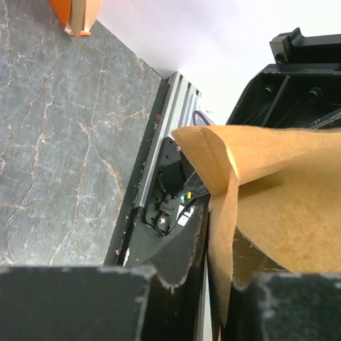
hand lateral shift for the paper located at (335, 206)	5.4 centimeters right
